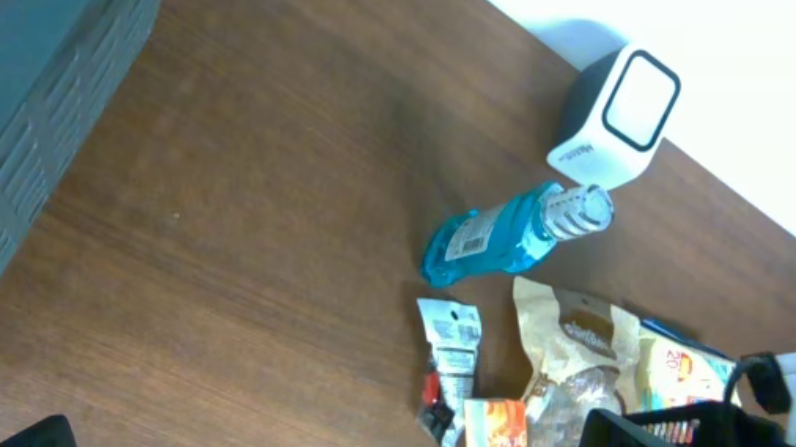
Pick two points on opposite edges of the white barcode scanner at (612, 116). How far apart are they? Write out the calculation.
Physical size ~ 9.9 cm
Opposite edges: (568, 98), (661, 136)
Apparent size = sqrt((661 - 568)**2 + (136 - 98)**2) = 100 px
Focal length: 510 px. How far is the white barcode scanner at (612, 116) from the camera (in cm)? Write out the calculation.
Distance = focal length * physical size / apparent size = 510 * 9.9 / 100 = 50.5 cm
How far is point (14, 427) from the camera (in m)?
0.336
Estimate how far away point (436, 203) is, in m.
0.488
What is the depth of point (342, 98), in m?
0.466
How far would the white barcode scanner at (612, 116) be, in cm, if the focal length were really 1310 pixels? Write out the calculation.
Distance = focal length * physical size / apparent size = 1310 * 9.9 / 100 = 129.7 cm
